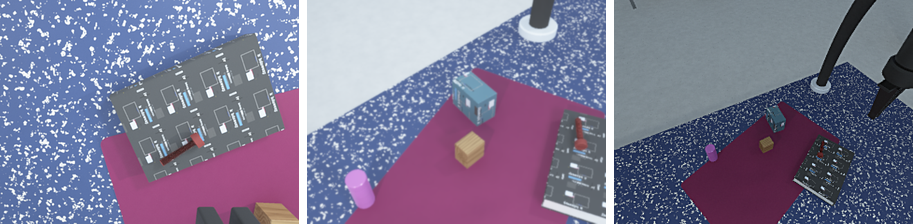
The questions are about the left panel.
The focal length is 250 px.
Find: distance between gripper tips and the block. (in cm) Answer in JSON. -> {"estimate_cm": 31.3}
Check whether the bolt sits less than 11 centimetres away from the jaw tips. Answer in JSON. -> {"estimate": false}
